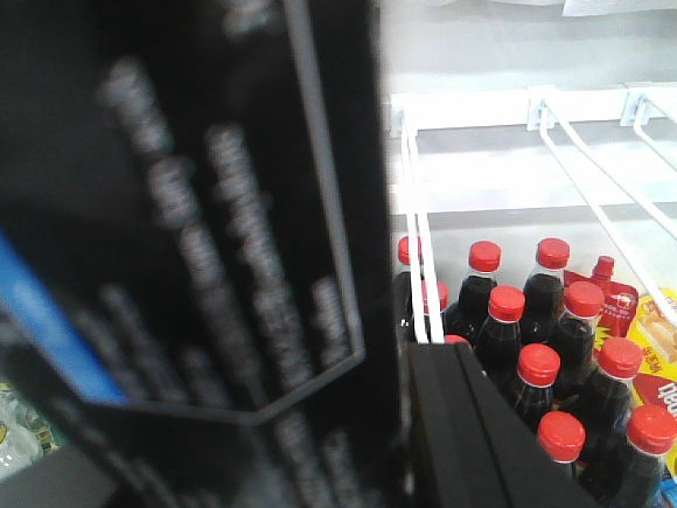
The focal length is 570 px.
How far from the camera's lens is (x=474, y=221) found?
637 mm

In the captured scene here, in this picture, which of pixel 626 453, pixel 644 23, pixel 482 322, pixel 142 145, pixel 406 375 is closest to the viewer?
pixel 142 145

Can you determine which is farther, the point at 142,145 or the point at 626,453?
the point at 626,453

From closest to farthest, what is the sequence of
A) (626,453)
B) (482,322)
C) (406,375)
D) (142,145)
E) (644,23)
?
(142,145) < (406,375) < (626,453) < (644,23) < (482,322)

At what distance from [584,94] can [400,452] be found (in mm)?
531

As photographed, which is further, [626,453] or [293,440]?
[626,453]

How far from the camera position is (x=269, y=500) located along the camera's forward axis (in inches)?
2.59

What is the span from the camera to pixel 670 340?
2.156 ft

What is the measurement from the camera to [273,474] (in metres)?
0.063

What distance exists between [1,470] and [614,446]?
515 mm

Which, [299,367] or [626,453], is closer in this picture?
[299,367]

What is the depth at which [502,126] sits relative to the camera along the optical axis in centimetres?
56.6

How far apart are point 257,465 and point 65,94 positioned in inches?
1.63

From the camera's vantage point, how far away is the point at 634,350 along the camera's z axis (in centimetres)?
47.8

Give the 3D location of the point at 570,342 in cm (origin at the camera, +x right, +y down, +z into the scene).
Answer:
(21.7, 8.3, 54.5)

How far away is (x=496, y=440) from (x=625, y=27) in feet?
1.777

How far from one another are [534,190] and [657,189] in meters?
0.126

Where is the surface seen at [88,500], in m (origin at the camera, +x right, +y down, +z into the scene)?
(-0.028, 0.028, 0.066)

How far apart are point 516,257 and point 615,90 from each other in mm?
217

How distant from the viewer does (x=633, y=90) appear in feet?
1.711

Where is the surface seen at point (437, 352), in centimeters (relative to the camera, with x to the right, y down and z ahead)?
(1.6, 1.6, 9.5)

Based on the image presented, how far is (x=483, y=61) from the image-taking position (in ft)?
1.724

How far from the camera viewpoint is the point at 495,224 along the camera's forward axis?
2.102 ft
